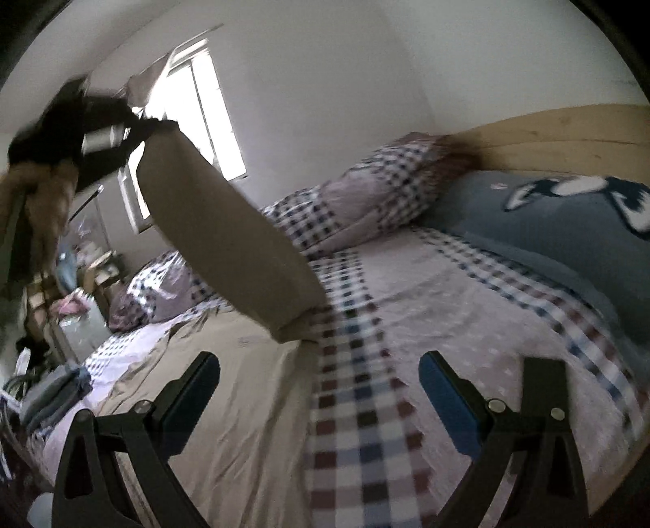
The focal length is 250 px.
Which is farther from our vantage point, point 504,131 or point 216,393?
point 504,131

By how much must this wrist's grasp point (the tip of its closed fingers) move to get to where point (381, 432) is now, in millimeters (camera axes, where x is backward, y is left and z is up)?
(-103, -65, -128)

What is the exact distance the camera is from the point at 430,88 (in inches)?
39.03

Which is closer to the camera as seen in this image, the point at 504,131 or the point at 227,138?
the point at 504,131

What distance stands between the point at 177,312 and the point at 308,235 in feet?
2.029

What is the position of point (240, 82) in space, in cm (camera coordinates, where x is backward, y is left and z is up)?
(-109.8, 48.4, 120.4)

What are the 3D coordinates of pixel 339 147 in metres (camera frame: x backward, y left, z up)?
(-1.238, -0.105, 0.742)

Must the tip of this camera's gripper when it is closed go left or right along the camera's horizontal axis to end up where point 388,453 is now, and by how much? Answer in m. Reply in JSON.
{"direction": "right", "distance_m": 0.068}

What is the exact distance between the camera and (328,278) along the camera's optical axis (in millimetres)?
741

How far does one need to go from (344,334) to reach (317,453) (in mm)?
256

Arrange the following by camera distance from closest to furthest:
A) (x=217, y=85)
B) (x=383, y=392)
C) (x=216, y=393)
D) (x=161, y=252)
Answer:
(x=383, y=392) → (x=216, y=393) → (x=217, y=85) → (x=161, y=252)

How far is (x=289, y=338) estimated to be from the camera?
0.474 m

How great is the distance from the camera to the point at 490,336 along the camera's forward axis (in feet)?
0.989

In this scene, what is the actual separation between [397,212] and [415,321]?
58.3cm

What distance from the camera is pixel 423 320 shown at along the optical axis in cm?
42.0

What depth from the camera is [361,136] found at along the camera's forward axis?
47.68 inches

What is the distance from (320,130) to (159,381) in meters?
1.357

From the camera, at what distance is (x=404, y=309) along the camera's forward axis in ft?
1.539

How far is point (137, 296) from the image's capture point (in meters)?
0.941

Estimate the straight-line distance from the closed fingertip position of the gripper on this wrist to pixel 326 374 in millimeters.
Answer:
262

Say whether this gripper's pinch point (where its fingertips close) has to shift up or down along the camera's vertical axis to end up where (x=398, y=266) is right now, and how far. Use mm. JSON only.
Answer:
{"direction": "up", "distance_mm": 78}

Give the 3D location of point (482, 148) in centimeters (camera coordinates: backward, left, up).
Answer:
(-77.7, -67.8, 56.0)

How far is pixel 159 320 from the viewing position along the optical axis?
0.908 meters

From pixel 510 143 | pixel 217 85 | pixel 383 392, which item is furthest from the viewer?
pixel 217 85

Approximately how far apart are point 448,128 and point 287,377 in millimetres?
1402

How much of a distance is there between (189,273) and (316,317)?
0.657m

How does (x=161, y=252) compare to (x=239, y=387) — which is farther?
(x=161, y=252)
